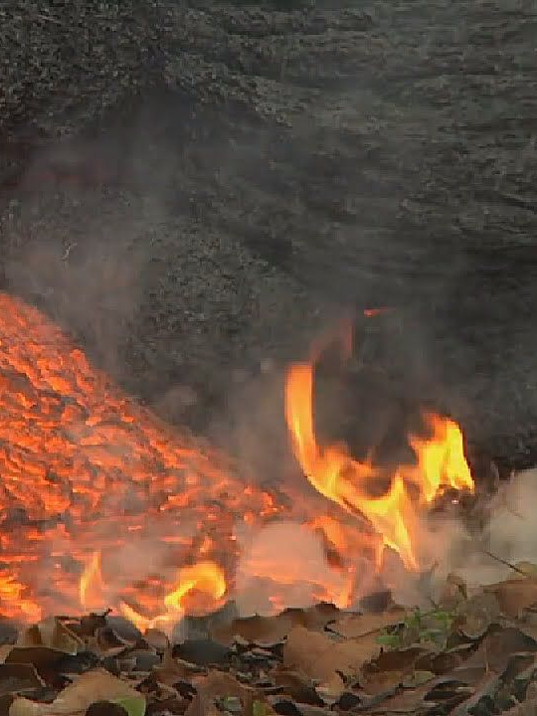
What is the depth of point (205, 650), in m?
4.561
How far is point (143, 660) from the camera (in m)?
4.510
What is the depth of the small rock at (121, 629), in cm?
475.9
